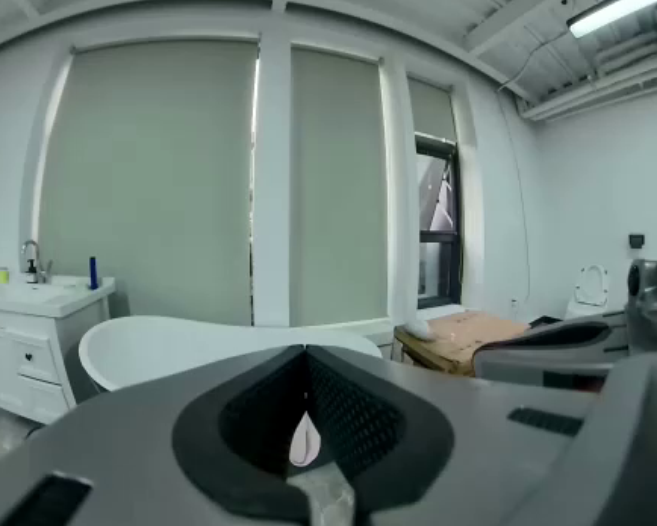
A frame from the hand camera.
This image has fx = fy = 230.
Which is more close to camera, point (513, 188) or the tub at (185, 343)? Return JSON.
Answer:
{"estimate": "tub at (185, 343)"}
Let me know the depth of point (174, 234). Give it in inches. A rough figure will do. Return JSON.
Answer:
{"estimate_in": 48}
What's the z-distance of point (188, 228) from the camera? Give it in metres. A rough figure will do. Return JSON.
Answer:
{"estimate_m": 1.25}
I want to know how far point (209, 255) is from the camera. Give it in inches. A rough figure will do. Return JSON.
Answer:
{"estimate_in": 52}
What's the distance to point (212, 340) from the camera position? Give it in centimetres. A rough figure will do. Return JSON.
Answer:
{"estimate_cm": 116}
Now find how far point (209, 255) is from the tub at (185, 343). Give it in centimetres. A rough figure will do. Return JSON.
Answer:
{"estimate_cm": 54}
